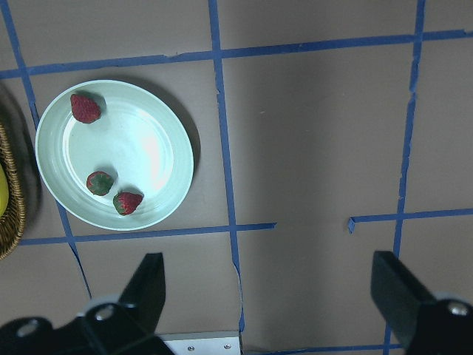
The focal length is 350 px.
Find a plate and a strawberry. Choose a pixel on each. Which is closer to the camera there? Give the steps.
Plate: at (138, 143), depth ≈ 44.7 cm
Strawberry: at (86, 111), depth ≈ 40.6 cm
Compare the depths: 40.6 < 44.7
Closer to the camera: strawberry
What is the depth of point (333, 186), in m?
0.47
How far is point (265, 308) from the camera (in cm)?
55.1
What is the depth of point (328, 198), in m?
0.48
